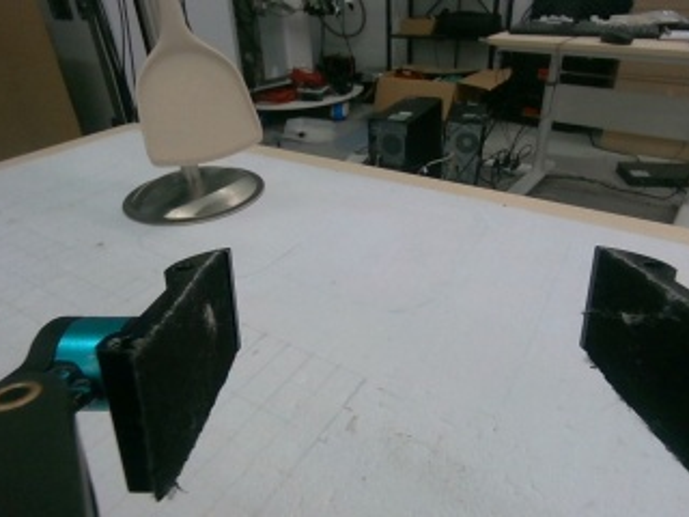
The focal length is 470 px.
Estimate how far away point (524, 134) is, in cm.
258.0
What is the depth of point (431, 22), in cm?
302.0
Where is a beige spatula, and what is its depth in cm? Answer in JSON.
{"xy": [199, 115], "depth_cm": 47.1}
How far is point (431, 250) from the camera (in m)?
0.39
